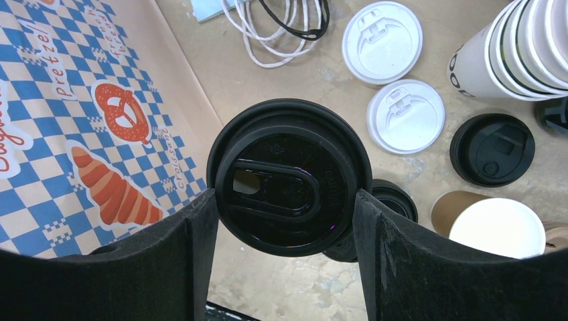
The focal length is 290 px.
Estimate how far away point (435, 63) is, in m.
0.35
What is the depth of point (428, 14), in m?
0.34
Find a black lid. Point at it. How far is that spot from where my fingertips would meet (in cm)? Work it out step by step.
Where the fingertips would meet: pixel (286, 195), depth: about 15.0 cm
Black lid: pixel (491, 148), depth: about 33.0 cm
Ahead = object depth - fingertip depth = 33.0 - 15.0 = 18.0 cm
Right of the fingertips: about 23.4 cm
Down from the fingertips: about -3.4 cm
Total distance = sqrt(ahead^2 + right^2 + down^2) = sqrt(18.0^2 + 23.4^2 + (-3.4)^2) = 29.7 cm
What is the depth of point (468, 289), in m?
0.05
